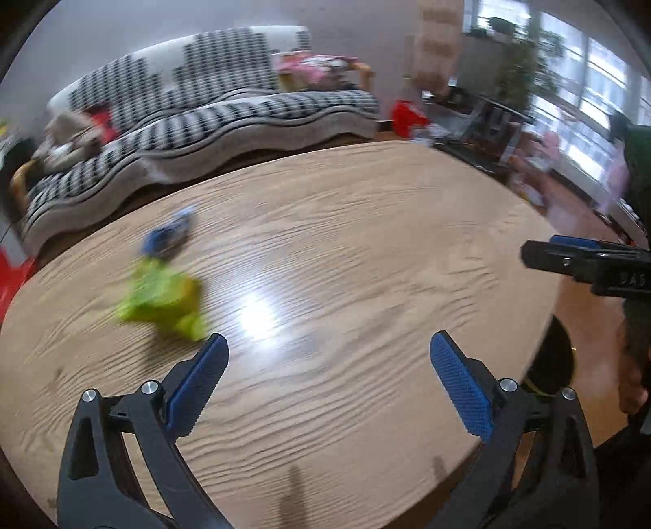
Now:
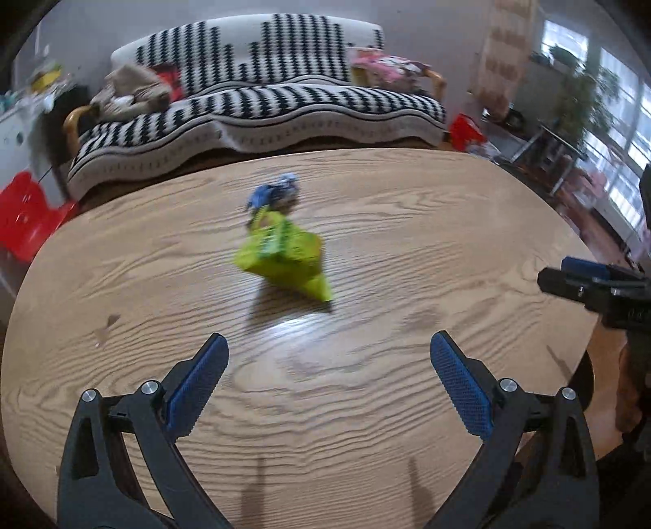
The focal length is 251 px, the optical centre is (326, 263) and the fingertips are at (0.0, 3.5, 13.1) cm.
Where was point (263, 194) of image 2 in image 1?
[149, 239]
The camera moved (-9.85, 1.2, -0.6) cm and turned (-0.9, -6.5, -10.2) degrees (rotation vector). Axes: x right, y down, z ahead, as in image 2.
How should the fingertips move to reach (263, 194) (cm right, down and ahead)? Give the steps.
Same point in image 1: (149, 239)
Lens distortion: too large to triangulate
Depth ≈ 27.4 cm
Right of the camera ≈ -7.2 cm
Down from the camera ≈ -7.9 cm
From the fingertips = (right, down, depth) − fingertips = (-7.2, -7.9, 27.4) − (0.0, 3.5, 13.1) = (-7.2, -11.4, 14.3) cm
Is that point where the fingertips would close? no
